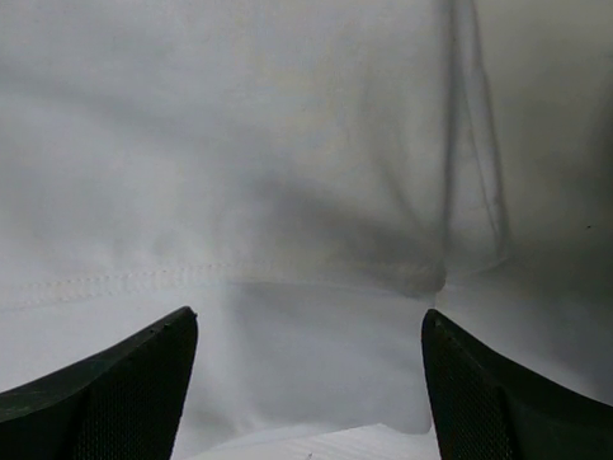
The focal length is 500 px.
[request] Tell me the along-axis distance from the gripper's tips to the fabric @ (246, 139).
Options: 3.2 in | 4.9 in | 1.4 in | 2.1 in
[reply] 2.1 in
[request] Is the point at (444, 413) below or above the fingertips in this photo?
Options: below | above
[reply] below
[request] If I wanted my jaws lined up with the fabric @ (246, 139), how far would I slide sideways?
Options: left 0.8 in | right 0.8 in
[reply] left 0.8 in
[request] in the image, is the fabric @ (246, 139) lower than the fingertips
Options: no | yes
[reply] no
